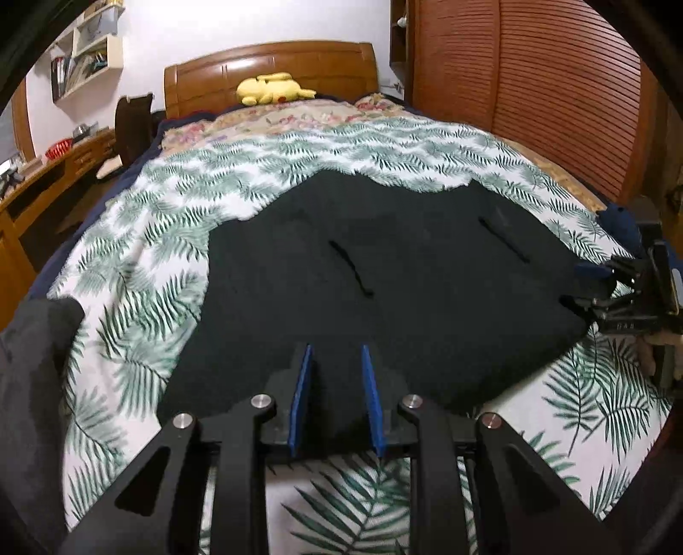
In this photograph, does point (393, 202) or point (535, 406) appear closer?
point (535, 406)

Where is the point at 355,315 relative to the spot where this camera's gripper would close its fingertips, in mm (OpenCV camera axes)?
(12, -12, 58)

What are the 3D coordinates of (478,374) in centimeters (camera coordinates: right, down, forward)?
(9.2, 5.9, 14.8)

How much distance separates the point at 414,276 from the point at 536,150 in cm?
97.1

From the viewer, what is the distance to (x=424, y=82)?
1157 mm

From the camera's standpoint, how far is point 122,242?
1.140 feet

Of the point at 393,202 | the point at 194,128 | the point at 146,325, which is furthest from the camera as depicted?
the point at 194,128

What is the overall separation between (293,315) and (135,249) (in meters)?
0.298

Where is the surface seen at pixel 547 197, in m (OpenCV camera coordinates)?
(0.489, -0.204, 0.444)

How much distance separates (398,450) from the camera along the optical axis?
6.4 centimetres

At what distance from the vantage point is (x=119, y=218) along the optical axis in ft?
1.370

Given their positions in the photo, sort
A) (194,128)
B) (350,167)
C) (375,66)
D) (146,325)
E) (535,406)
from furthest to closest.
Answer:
(375,66), (194,128), (350,167), (146,325), (535,406)

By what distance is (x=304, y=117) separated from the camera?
1.089 meters

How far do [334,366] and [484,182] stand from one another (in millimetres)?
531

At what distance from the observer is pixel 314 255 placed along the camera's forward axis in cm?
25.0

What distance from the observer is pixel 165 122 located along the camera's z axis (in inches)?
42.65

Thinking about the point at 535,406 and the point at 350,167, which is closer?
the point at 535,406

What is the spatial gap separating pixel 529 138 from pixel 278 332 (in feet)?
3.647

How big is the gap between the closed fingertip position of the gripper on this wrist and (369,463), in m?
0.083

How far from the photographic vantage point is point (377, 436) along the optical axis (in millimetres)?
68

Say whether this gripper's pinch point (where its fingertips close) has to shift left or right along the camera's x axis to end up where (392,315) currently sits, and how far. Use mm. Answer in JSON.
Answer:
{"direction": "right", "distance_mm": 40}

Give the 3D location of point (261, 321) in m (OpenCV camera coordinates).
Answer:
(-0.057, 0.027, 0.185)

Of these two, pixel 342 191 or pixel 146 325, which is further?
pixel 342 191

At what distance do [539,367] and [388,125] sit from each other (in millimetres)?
942

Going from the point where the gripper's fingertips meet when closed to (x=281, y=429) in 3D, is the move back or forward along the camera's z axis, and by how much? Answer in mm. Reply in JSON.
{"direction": "back", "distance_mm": 63}

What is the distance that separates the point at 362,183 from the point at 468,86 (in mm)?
1140

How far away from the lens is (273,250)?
0.260 m
